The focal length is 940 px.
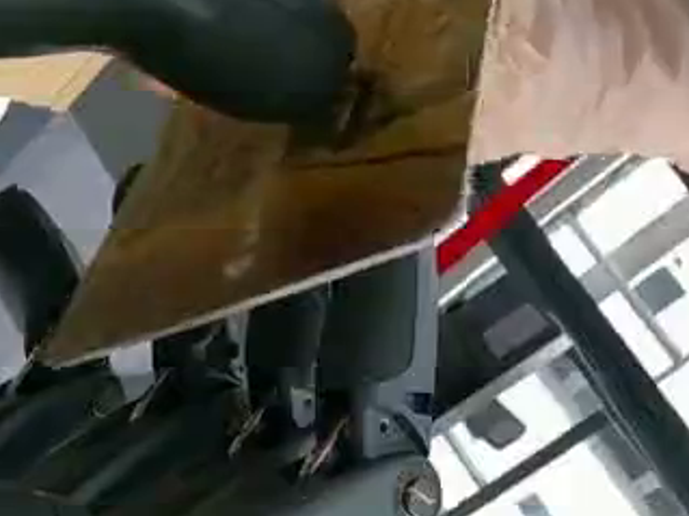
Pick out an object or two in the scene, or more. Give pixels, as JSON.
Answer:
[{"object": "brownish card", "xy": [292, 182]}]

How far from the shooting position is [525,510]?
3.602m

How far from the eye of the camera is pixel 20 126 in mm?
1900

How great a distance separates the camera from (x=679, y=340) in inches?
140.36

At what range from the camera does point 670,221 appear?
11.893ft

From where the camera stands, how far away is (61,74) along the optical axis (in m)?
0.628

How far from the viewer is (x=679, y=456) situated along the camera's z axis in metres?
3.126
